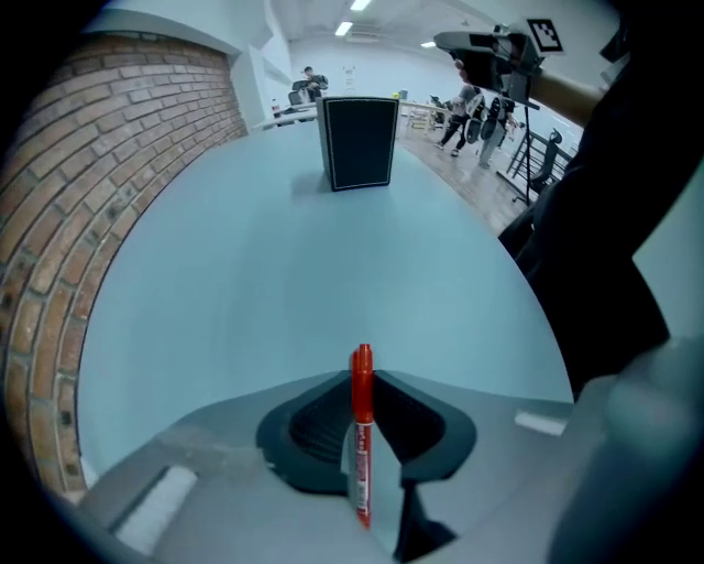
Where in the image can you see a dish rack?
There isn't a dish rack in this view.
From where this photo was taken, how far away is the spot at pixel column 284, row 266 (cm)? Answer in a sentence.
Looking through the camera, the spot at pixel column 284, row 266 is about 14.3cm away.
Does the spot at pixel column 238, row 305 lie farther from the camera than the red marker? Return a boolean.
true
